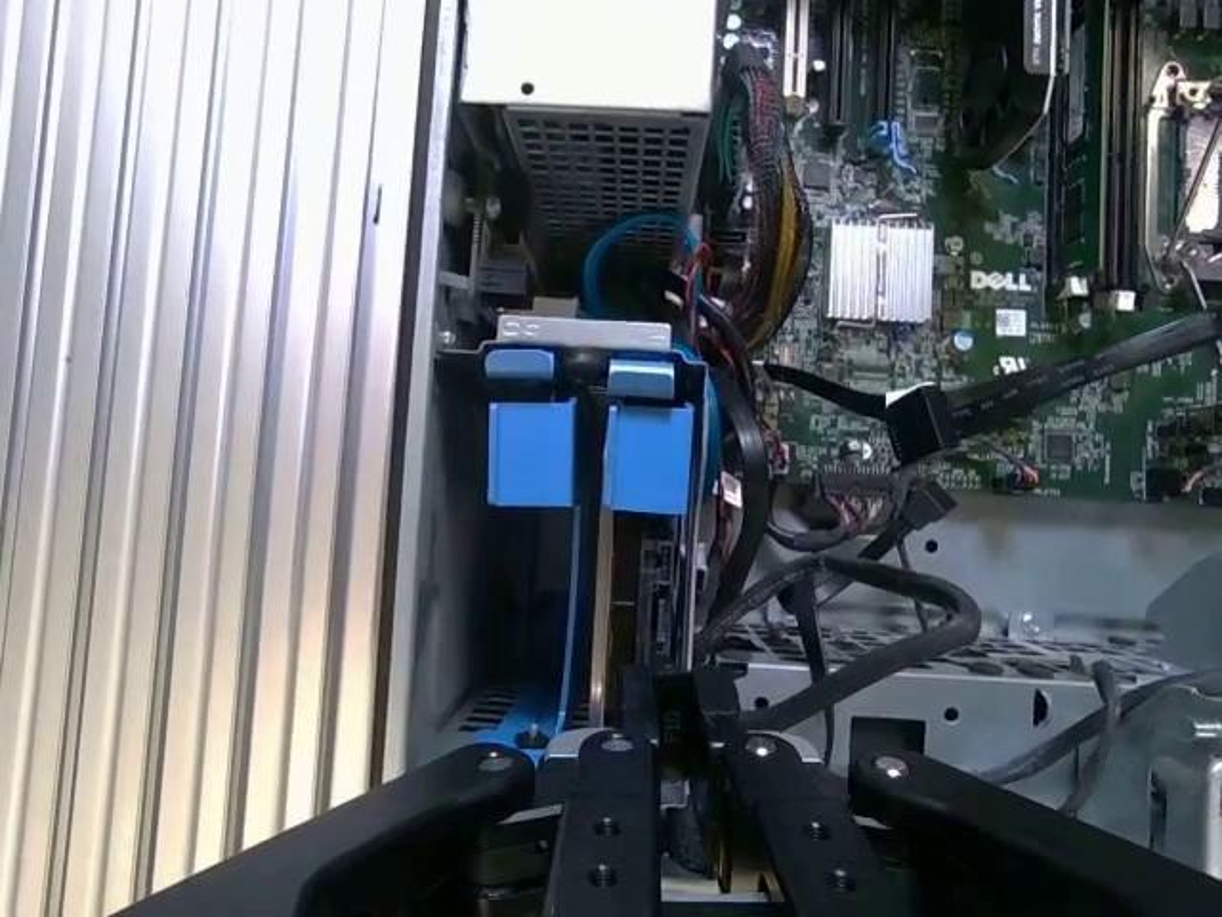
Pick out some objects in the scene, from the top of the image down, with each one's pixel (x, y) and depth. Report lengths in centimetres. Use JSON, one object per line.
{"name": "black cooling fan", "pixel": [1012, 44], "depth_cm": 26.4}
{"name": "blue cable", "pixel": [884, 138], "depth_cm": 31.5}
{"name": "green motherboard", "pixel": [1001, 232], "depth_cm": 32.4}
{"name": "silver heat sink", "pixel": [883, 272], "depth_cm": 31.8}
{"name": "blue cable", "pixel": [592, 302], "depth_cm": 25.5}
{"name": "black cable", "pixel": [715, 316], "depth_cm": 24.6}
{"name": "black cable", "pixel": [862, 404], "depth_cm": 31.9}
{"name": "black cable", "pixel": [739, 419], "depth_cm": 22.4}
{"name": "blue cable", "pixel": [713, 470], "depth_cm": 23.6}
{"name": "black cable", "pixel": [812, 541], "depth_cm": 31.3}
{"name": "black cable", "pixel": [799, 602], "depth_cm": 24.9}
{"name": "black cable", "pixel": [1104, 679], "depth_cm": 20.8}
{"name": "black cable", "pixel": [1043, 757], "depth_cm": 22.6}

